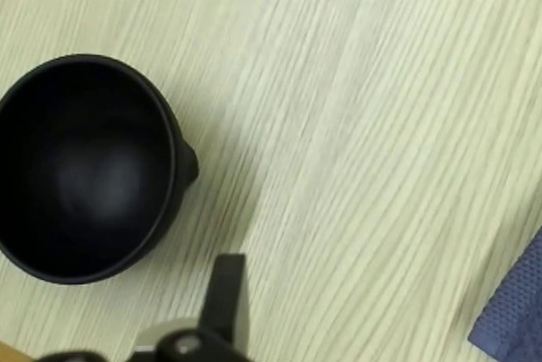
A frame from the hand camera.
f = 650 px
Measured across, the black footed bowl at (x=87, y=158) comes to 12 centimeters.
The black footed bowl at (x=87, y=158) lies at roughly 39 centimeters from the camera.
